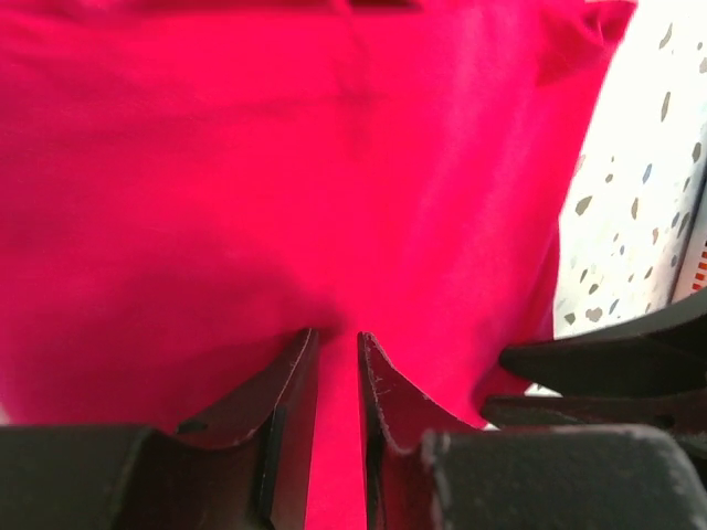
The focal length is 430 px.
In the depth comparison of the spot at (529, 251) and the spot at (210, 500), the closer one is the spot at (210, 500).
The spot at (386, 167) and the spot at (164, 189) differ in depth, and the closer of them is the spot at (164, 189).
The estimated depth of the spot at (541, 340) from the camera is 25.6cm.
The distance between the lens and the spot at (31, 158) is 9.1cm.
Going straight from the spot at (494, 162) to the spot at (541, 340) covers 12.4cm.
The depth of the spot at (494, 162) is 18.5cm.
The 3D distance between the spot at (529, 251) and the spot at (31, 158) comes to 20.4cm.
